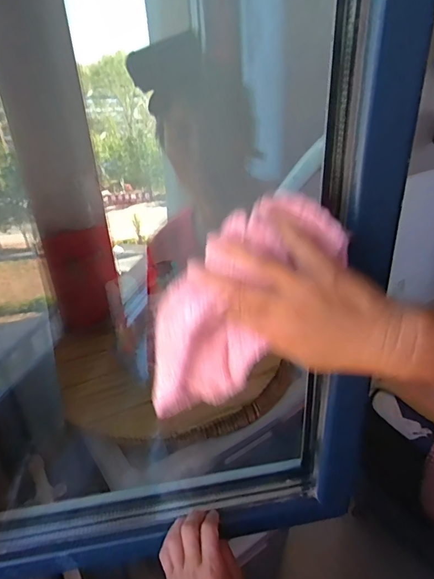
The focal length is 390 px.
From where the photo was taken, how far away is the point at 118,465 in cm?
74.5

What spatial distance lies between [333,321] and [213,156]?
457 millimetres

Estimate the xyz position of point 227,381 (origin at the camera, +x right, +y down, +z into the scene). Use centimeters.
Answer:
(0.9, 7.7, 33.3)

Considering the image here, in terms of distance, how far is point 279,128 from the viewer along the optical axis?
59.49 inches

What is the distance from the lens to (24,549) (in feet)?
1.53

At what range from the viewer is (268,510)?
19.29 inches

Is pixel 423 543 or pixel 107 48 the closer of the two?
pixel 423 543

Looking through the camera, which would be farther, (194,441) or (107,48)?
(107,48)

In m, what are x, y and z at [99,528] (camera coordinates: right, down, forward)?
(-0.143, 0.291, 0.485)

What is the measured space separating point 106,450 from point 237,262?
0.61 meters

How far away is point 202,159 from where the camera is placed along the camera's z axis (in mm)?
655

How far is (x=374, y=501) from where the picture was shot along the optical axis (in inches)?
51.40

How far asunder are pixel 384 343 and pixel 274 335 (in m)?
0.08

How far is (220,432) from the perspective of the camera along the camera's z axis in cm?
77.7

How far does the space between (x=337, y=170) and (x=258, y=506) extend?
1.329ft

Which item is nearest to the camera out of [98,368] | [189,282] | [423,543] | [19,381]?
[189,282]

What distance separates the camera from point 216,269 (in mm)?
308

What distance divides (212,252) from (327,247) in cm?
8.8

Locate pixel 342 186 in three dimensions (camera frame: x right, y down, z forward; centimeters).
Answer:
(10.3, -8.5, 32.2)

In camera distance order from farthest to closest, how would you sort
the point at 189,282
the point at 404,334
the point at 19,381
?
the point at 19,381 > the point at 189,282 > the point at 404,334

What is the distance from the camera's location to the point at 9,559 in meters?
0.46

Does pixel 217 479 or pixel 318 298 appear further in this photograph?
pixel 217 479

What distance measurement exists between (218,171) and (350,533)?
6.125ft
